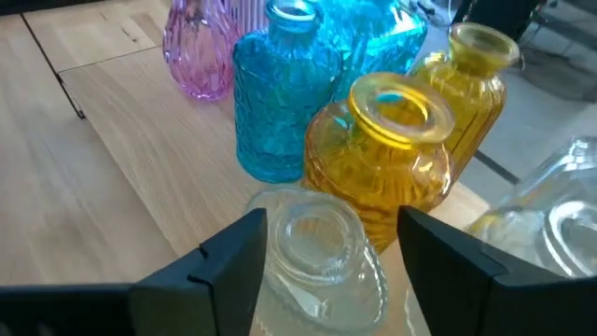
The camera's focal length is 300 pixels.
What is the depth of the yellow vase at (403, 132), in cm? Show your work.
True span ≈ 6.4 cm
Endpoints: (339, 197), (440, 96)
Span in pixels = √((440 - 339)² + (197 - 96)²) = 143 px
Depth = focal length × true span / span in pixels = 300 × 6.4 / 143 = 13.4 cm
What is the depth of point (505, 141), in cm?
173.0
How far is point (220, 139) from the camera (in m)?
0.238
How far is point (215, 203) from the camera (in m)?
0.201
